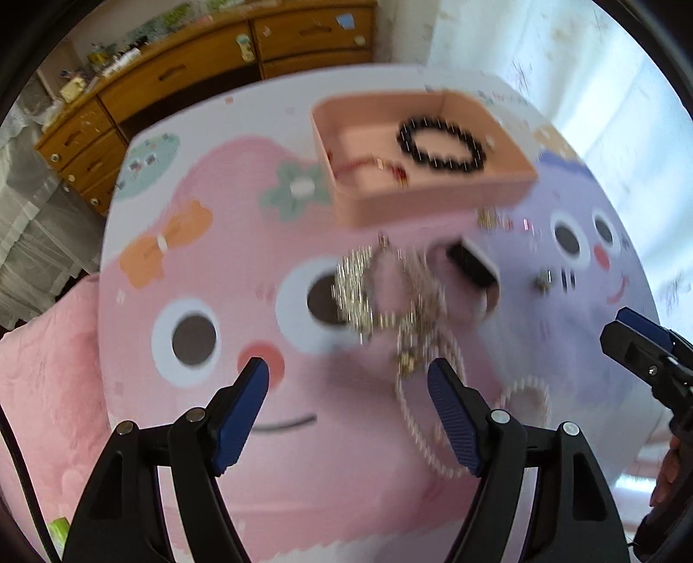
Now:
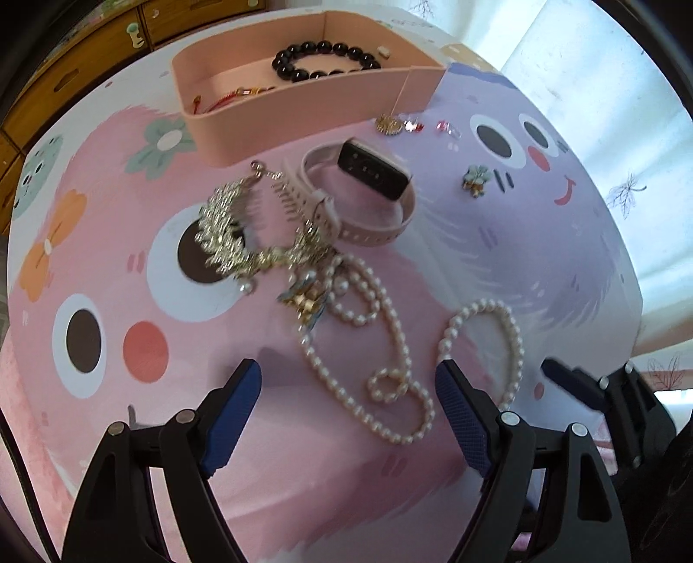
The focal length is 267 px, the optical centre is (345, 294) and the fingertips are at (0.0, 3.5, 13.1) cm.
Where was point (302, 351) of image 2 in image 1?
[395, 396]
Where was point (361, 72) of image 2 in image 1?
[475, 179]
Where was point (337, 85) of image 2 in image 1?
[457, 189]
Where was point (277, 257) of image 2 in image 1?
[393, 322]
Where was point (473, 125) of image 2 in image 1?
[552, 222]
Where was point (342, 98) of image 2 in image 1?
[458, 196]
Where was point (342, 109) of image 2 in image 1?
[455, 203]
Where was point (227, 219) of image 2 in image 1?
[358, 283]
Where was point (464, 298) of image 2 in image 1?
[516, 375]
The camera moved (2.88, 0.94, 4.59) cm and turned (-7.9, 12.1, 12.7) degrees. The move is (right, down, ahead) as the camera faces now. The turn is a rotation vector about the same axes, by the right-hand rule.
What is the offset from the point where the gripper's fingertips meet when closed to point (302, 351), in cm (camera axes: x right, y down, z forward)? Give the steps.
Same point in image 1: (395, 396)
Lens distortion: too large to triangulate
Depth ≈ 13.0 cm
Right of the camera = (x - centre x) × depth / focal length = (302 - 345) × 13.0 / 267 = -2.1 cm
Down from the camera = (y - centre y) × depth / focal length = (351 - 294) × 13.0 / 267 = 2.8 cm
From the fingertips = (right, down, depth) - fingertips = (-2.1, 2.8, 13.0) - (0.0, 3.5, 13.1) = (-2.1, -0.7, -0.1) cm
Between the fingers? maybe
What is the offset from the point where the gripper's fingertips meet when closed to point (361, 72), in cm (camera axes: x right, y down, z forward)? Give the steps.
Same point in image 1: (475, 179)
Lens distortion: too large to triangulate
Depth ≈ 11.8 cm
Right of the camera ≈ 1.0 cm
Down from the camera ≈ -13.1 cm
From the fingertips = (right, down, depth) - fingertips = (1.0, -13.1, 11.8) - (0.0, 3.5, 13.1) = (1.0, -16.6, -1.3) cm
Between the fingers? no
